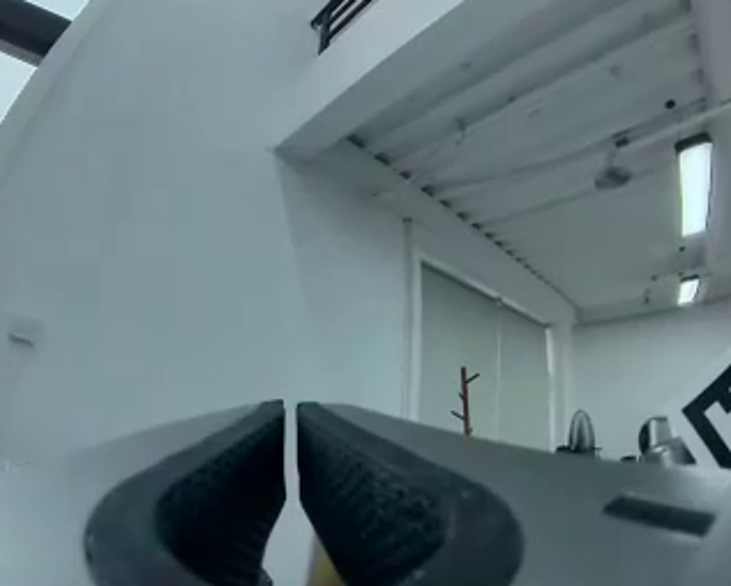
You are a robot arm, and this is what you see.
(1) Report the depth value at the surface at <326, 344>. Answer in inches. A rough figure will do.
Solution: 73 in
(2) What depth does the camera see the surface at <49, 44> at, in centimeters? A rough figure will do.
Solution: 106 cm
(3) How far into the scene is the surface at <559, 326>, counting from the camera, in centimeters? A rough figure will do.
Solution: 492 cm
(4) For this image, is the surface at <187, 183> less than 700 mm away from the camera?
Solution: No
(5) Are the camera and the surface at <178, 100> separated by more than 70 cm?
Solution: Yes
